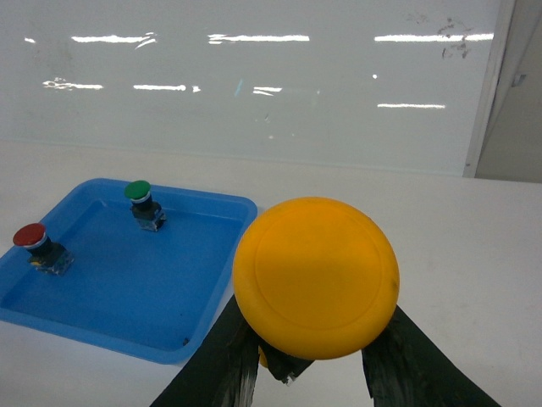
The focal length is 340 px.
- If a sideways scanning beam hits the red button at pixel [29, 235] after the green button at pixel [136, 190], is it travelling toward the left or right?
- left
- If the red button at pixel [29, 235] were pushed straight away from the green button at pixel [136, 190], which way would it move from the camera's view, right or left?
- left
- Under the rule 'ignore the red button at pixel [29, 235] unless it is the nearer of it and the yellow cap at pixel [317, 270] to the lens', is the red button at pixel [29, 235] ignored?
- yes
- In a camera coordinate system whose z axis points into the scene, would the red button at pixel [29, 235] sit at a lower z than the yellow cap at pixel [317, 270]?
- no
